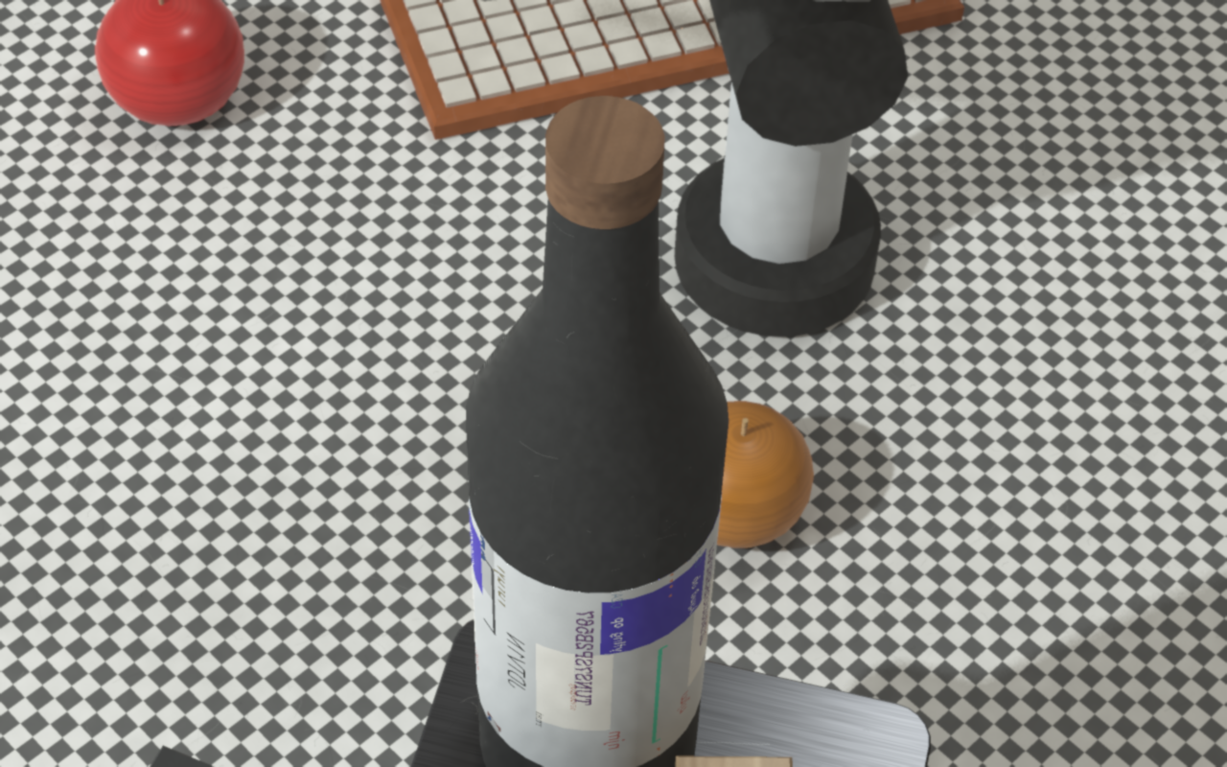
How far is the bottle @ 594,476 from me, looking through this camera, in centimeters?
It's roughly 65.9 centimeters from the lens.
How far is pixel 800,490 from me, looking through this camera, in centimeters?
It's roughly 107.0 centimeters from the lens.
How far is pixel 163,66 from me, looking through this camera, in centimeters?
It's roughly 120.5 centimeters from the lens.
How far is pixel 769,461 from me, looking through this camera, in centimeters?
It's roughly 106.1 centimeters from the lens.
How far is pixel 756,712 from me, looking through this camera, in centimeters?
It's roughly 84.3 centimeters from the lens.
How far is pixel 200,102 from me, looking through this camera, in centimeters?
It's roughly 122.2 centimeters from the lens.
